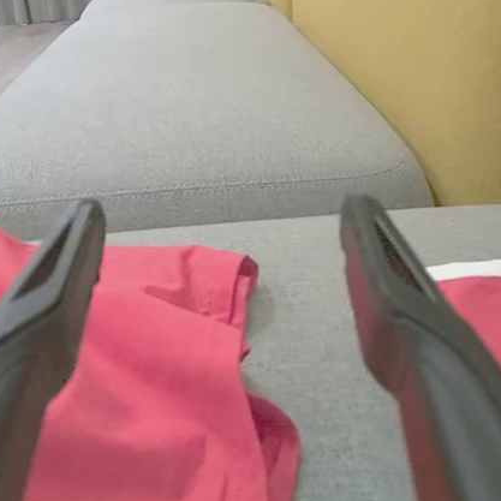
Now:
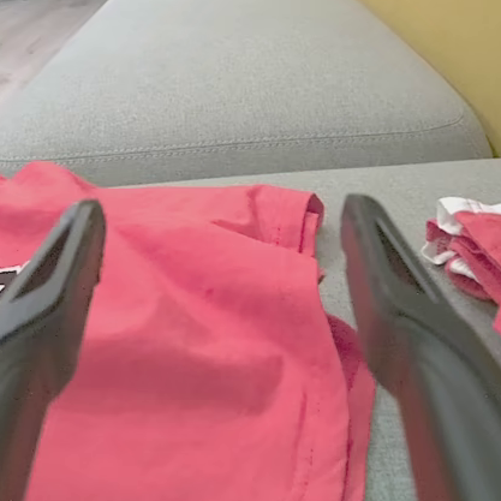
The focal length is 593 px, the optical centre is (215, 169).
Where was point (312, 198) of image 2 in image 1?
[245, 260]
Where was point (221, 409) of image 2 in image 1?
[140, 496]
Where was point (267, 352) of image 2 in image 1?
[189, 432]
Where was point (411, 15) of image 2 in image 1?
[357, 56]
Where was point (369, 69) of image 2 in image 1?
[314, 112]
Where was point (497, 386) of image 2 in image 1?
on the gripper
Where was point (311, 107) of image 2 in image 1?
[256, 152]
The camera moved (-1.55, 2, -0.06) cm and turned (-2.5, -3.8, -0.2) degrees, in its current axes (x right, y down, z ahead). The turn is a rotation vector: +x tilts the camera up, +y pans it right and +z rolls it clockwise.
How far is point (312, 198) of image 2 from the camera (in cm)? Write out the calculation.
Same point in image 1: (245, 260)
Lens distortion: small
With the camera's turn undone = (245, 260) rotated by (2.5, 3.8, 0.2) degrees = (284, 234)
Shift in y = 234 − 198 = 36 px
Pixels from centre = 234 − 169 = 65 px
Depth = (focal length × move down − pixels from centre × move ahead) ÷ shift = (593 × 2 − 65 × (-0.06)) ÷ 36 = (1186 − (-3.9)) ÷ 36 = 1189.9 ÷ 36 = 33.1 cm
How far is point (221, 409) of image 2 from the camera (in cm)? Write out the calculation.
Same point in image 1: (140, 496)
Lens distortion: small
With the camera's turn undone = (140, 496) rotated by (2.5, 3.8, 0.2) degrees = (180, 461)
Shift in y = 461 − 409 = 52 px
Pixels from centre = 461 − 169 = 292 px
Depth = (focal length × move down − pixels from centre × move ahead) ÷ shift = (593 × 2 − 292 × (-0.06)) ÷ 52 = (1186 − (-17.52)) ÷ 52 = 1203.52 ÷ 52 = 23.1 cm
